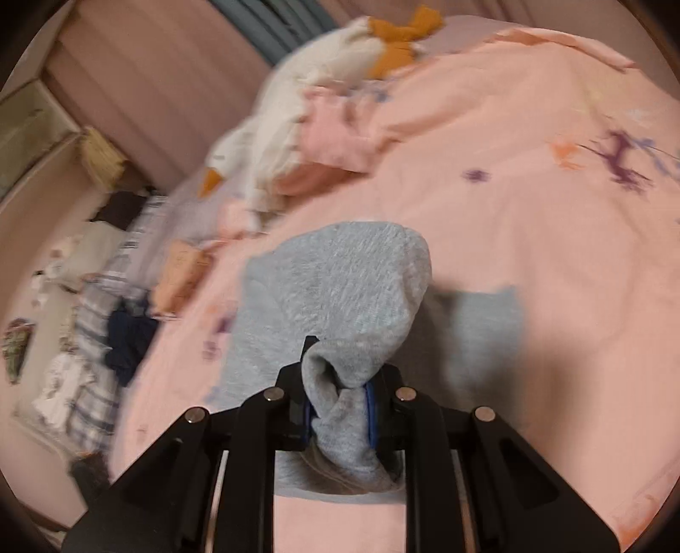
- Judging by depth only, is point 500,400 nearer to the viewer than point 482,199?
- yep
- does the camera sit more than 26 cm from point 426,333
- nope
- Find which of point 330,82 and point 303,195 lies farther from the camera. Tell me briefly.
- point 303,195
